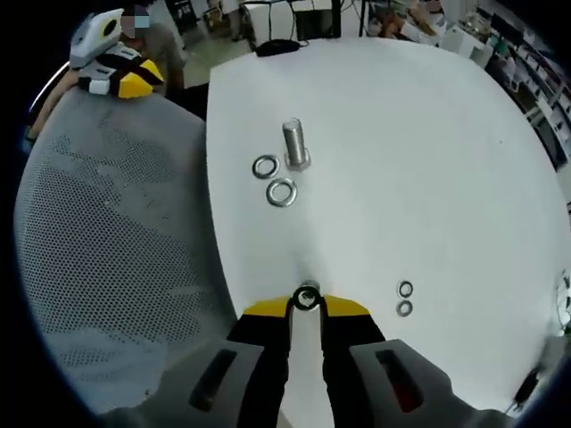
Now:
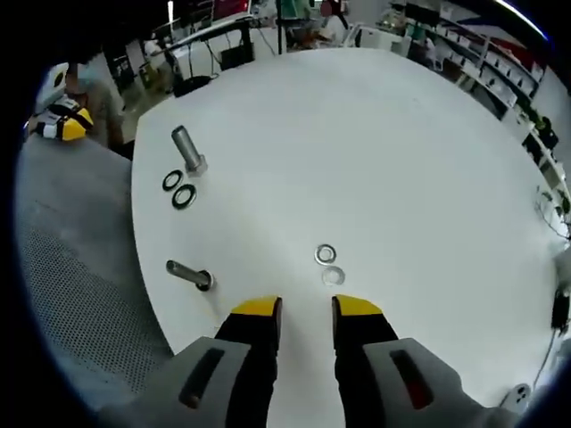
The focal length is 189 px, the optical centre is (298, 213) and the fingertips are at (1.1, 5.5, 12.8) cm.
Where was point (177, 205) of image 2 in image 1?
[273, 201]
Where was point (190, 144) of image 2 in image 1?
[300, 139]
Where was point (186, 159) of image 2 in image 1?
[289, 151]
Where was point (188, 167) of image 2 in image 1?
[290, 160]
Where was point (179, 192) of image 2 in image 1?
[275, 185]
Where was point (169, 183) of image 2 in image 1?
[260, 168]
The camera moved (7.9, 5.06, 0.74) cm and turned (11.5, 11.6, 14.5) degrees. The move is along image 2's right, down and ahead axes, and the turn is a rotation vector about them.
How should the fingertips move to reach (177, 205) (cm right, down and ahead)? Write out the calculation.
Same point in image 1: (273, 201)
Lens distortion: too large to triangulate
Estimated depth ≈ 19.5 cm
Right of the camera ≈ -14.6 cm
Down from the camera ≈ -1.0 cm
Offset = (right, down, depth) - fingertips = (-14.6, -1.0, 19.5) - (1.1, 5.5, 12.8) = (-15.7, -6.5, 6.7) cm
Between the fingers? no
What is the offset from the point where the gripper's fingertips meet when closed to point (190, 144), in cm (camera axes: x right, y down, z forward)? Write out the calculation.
Same point in image 1: (300, 139)
Lens distortion: too large to triangulate
Estimated depth ≈ 18.7 cm
Right of the camera ≈ -12.8 cm
Down from the camera ≈ -8.1 cm
Offset = (right, down, depth) - fingertips = (-12.8, -8.1, 18.7) - (1.1, 5.5, 12.8) = (-13.9, -13.6, 5.9) cm
Between the fingers? no
